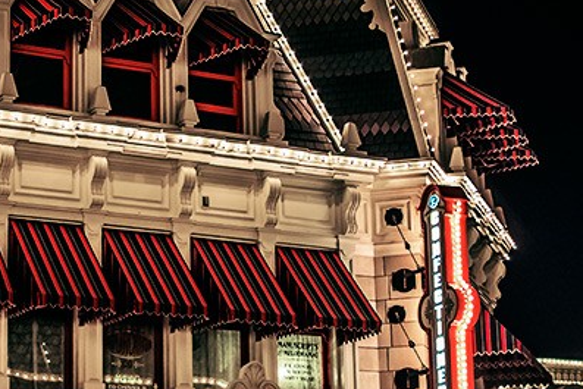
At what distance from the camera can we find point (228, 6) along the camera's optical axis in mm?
33018

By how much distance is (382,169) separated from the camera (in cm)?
3371

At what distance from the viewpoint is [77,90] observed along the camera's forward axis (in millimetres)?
31260

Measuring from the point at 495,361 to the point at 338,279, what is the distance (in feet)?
14.2

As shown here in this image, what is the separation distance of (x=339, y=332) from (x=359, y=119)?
17.0 feet

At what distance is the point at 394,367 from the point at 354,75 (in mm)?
6480

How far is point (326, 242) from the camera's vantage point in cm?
3331

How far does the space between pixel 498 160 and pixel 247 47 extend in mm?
8534

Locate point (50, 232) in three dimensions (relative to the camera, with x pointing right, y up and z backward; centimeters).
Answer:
(-444, -70, -3019)

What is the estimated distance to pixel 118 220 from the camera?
31.1 meters

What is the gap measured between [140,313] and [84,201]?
259 cm

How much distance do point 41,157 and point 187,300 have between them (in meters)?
3.83

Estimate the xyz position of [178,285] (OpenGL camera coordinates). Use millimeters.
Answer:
(-2095, -1686, -30330)

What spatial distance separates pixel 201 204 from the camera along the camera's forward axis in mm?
32074

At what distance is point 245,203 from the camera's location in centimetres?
3262

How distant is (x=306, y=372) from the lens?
107ft

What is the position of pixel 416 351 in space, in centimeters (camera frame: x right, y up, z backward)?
(250, -315, -3282)

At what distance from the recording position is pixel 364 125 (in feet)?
114
